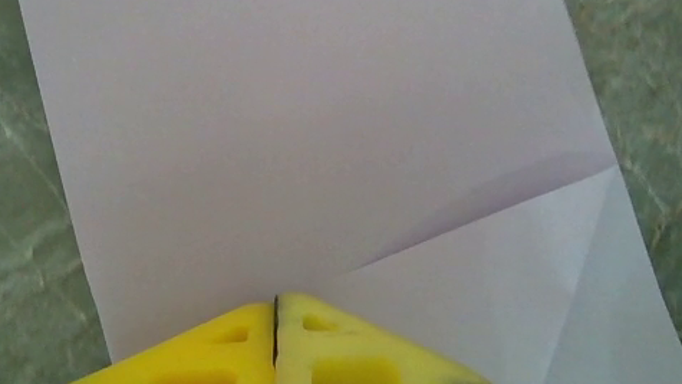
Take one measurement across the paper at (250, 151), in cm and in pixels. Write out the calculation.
Actual size ≈ 10.0 cm
Endpoints: (68, 199), (583, 65)
Size in the image = sqrt((583 - 68)^2 + (199 - 65)^2) = 532 px
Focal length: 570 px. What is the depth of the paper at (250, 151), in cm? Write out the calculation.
Depth = focal length * actual size / size in the image = 570 * 10.0 / 532 = 10.7 cm
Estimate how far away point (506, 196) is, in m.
0.104
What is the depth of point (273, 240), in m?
0.098
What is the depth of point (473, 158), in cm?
10.5
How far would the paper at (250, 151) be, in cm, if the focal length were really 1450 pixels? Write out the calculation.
Depth = focal length * actual size / size in the image = 1450 * 10.0 / 532 = 27.3 cm
